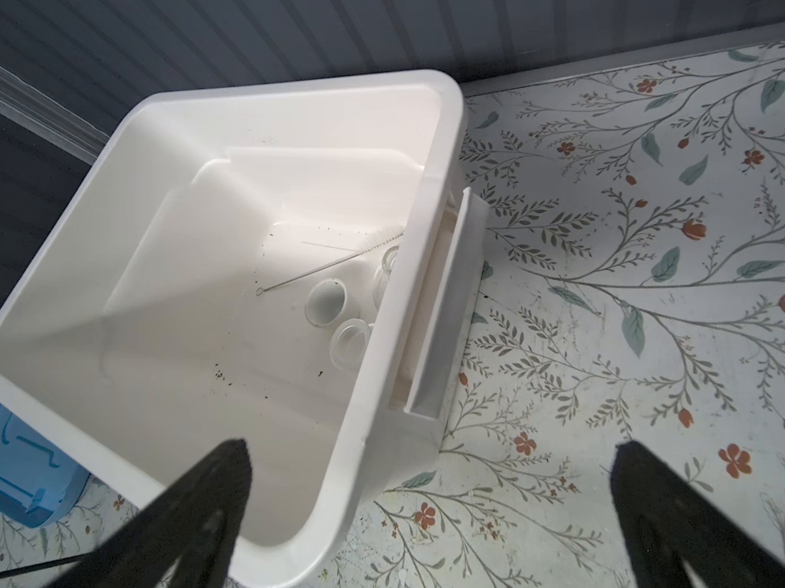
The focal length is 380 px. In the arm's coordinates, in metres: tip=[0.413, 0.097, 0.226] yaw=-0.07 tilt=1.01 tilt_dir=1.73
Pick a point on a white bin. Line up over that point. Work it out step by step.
White bin: at (136, 352)
Going straight down, the gripper lands at: (527, 466)
Offset right in the picture ≈ -0.309 m
Offset up in the picture ≈ 0.083 m
Picture right, in the arm's axes = (cos(yaw), sin(yaw)) = (cos(-0.07), sin(-0.07)) = (0.998, -0.070)
Picture up, in the arm's axes = (-sin(yaw), cos(yaw)) = (0.070, 0.998)
Move = offset right × picture right + offset up × picture up = -0.309 × (0.998, -0.070) + 0.083 × (0.070, 0.998) = (-0.303, 0.104) m
Target = tip + move = (0.413, 0.097) + (-0.303, 0.104) = (0.110, 0.201) m
Length of the move = √((-0.303)² + 0.104²) = 0.320 m
Lined up before moving (within 0.02 m)? 0.320 ≥ 0.02, so no
